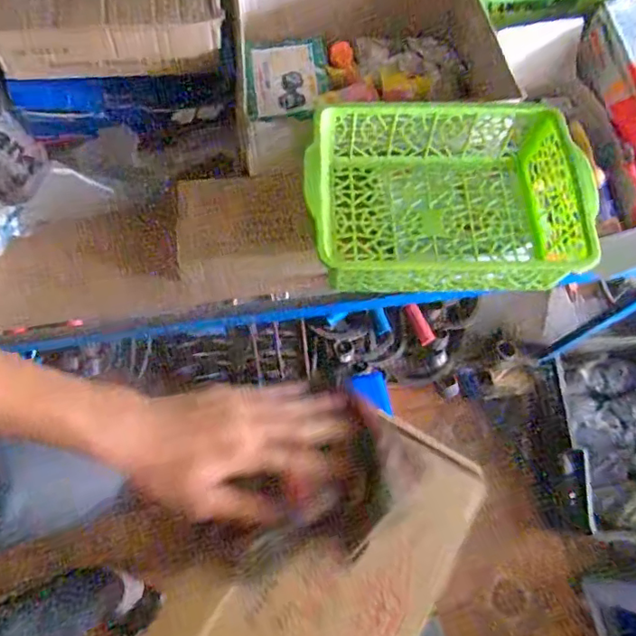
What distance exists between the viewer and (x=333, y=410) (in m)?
0.454

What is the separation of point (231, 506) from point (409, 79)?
24.56 inches

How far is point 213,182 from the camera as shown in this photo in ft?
2.364

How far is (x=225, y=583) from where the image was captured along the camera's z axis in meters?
0.384

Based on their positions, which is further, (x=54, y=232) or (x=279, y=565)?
(x=54, y=232)

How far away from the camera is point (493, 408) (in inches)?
48.65

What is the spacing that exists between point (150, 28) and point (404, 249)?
1.245 ft

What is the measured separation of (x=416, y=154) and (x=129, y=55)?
14.67 inches

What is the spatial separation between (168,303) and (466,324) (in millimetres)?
741

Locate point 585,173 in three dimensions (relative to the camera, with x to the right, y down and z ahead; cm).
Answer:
(29.1, -15.7, 57.2)

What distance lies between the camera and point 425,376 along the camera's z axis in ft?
3.981

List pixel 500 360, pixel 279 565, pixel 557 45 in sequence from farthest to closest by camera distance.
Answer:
pixel 500 360 → pixel 557 45 → pixel 279 565

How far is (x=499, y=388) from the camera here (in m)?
1.222

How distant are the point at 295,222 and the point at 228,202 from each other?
9.8 cm

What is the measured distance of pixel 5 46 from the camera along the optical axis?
23.62 inches

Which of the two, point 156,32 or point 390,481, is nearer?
point 390,481

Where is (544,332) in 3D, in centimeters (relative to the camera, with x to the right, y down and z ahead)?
(53.3, 3.3, 124.1)

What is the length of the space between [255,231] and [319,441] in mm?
355

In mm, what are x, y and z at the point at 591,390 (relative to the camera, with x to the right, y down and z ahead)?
(650, 173, 1252)

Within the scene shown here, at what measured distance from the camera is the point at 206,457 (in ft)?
1.280

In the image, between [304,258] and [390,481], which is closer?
[390,481]

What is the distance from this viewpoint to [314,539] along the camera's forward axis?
0.396 meters

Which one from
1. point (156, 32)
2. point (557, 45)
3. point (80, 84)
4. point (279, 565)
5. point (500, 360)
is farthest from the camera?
point (500, 360)
